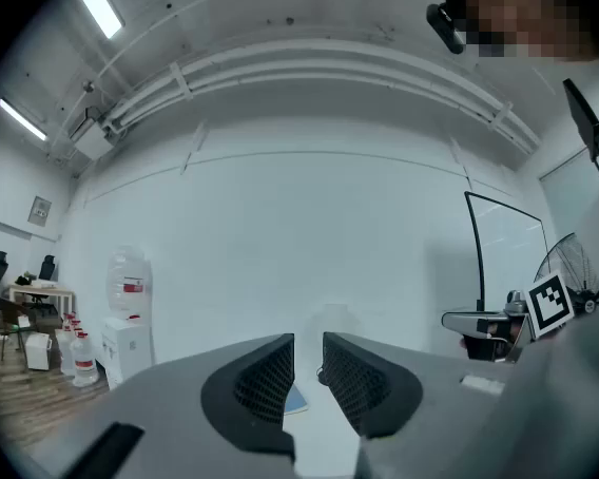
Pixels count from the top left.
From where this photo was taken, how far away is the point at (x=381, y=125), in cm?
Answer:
~125.1 centimeters.
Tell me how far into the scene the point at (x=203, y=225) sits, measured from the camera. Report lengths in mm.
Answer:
~1052 millimeters.
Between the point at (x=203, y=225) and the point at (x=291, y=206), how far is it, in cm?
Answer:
~64.3 centimeters.
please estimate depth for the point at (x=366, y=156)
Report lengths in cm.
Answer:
~112.1 centimeters.
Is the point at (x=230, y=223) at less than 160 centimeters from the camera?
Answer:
Yes.
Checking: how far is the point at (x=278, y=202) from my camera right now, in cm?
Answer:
~104.5 centimeters.
